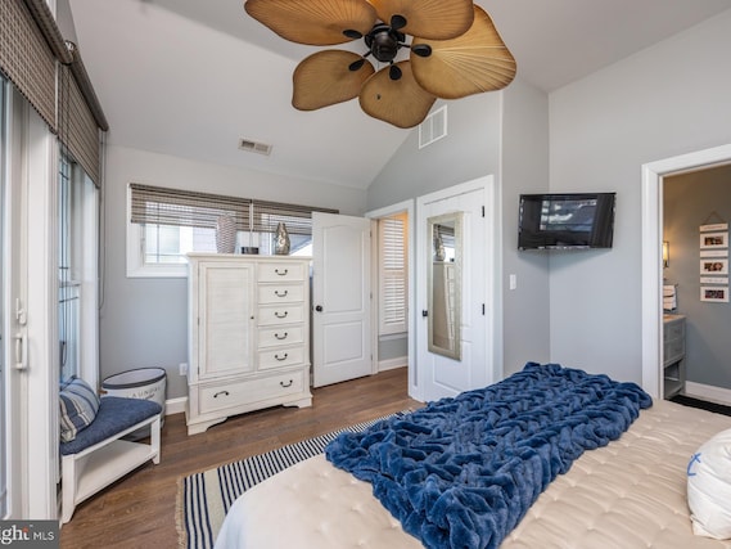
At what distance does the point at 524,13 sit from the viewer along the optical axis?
2083 mm

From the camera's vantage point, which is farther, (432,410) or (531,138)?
(531,138)

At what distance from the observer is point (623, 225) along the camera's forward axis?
2.41 metres

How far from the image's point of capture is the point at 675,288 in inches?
131

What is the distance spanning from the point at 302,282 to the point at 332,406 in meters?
1.23

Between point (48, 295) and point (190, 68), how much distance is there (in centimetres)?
185

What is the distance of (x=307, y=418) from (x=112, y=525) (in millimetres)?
1451

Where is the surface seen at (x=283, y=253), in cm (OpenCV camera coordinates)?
(-80, -20, 337)

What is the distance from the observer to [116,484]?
2.13 m

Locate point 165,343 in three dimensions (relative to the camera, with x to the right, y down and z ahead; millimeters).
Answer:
(-1801, 628, 3136)

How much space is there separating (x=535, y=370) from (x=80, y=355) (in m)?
3.29

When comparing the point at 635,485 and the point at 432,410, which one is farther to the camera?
the point at 432,410

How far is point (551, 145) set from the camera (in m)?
2.87

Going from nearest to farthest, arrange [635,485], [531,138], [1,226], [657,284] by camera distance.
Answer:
[635,485]
[1,226]
[657,284]
[531,138]

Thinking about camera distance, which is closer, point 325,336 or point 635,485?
point 635,485

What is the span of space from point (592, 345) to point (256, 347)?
2.82m

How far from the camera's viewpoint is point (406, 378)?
405 cm

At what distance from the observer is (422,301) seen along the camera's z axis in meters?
3.34

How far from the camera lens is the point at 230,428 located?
284 centimetres

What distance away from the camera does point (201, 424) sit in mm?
2795

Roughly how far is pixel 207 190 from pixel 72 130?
1.27 m

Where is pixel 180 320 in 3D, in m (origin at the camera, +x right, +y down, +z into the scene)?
(-1.69, 0.43, 3.19)

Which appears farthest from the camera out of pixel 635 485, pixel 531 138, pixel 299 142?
pixel 299 142
